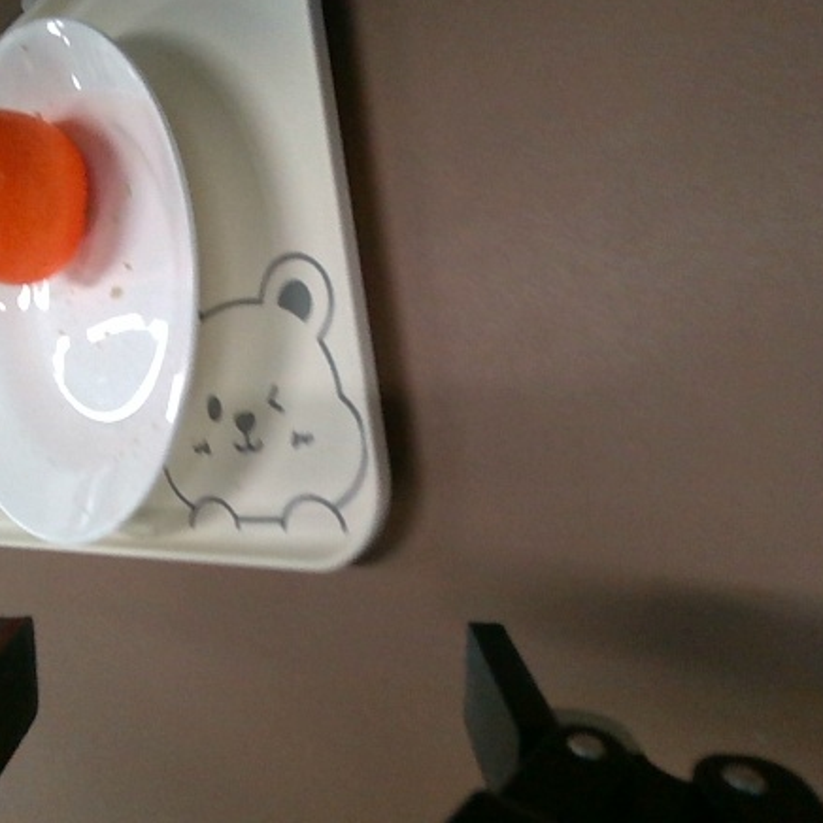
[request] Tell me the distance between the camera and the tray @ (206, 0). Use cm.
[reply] 28.2 centimeters
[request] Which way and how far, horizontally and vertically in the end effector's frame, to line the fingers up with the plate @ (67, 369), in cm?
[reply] left by 10.6 centimeters / up by 3.8 centimeters
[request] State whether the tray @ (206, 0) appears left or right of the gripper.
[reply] left
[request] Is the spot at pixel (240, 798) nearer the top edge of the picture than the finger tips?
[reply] no
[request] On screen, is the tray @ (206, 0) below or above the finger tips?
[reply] above
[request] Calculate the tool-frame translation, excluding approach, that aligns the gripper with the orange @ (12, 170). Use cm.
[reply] left by 10.5 centimeters / up by 12.5 centimeters
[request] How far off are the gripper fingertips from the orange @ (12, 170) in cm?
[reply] 21.7 centimeters
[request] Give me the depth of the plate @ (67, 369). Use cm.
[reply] 36.5 centimeters
